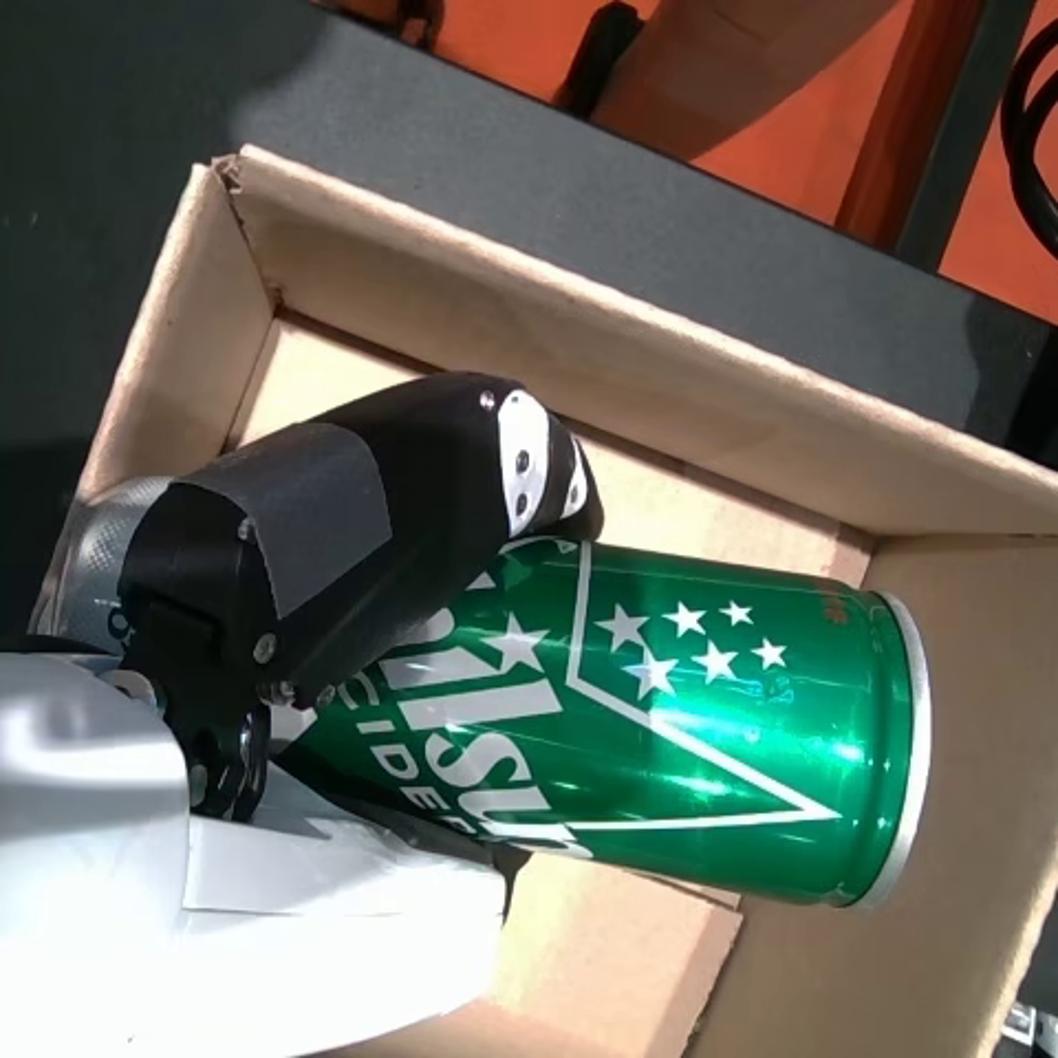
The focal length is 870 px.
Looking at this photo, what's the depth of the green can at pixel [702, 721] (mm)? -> 110 millimetres
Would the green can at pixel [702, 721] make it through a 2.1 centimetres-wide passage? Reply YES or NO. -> NO
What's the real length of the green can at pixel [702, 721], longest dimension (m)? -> 0.069 metres
